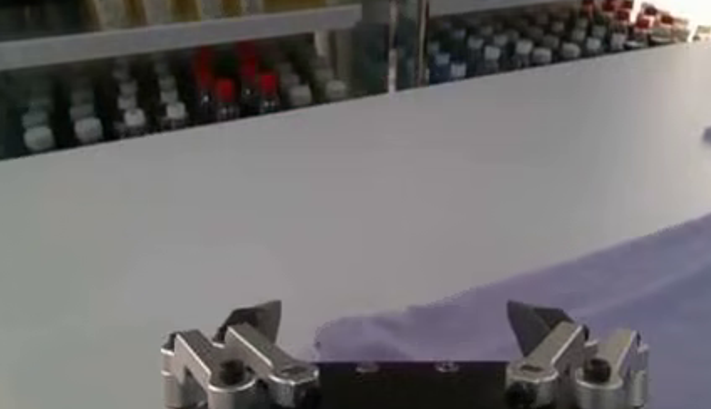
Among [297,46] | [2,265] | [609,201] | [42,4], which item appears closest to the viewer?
[2,265]

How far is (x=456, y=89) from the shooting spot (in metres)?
0.47

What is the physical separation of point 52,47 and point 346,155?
2.004 ft

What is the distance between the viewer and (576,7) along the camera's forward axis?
53.68 inches

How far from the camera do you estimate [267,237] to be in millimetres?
308

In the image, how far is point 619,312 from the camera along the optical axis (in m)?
0.26

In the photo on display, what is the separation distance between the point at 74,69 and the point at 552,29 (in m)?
1.04

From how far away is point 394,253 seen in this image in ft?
0.98

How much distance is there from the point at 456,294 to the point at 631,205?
0.471 feet

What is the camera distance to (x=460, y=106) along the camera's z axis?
448mm

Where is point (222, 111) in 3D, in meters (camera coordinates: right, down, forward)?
(-0.227, -0.159, 0.940)

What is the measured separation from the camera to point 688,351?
245 millimetres

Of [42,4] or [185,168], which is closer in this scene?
[185,168]

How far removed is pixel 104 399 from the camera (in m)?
0.22

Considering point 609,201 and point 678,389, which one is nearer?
point 678,389

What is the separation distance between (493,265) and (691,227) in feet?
0.42

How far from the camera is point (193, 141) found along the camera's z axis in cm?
39.4

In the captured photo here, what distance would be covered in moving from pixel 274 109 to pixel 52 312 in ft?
2.43

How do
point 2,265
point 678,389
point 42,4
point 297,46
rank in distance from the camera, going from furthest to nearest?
point 297,46 → point 42,4 → point 2,265 → point 678,389

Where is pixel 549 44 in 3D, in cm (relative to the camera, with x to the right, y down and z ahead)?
(43.3, -35.8, 121.3)

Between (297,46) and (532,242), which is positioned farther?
(297,46)

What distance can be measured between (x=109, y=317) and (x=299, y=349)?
90mm

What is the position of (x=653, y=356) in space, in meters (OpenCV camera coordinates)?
(0.131, 0.066, 0.243)
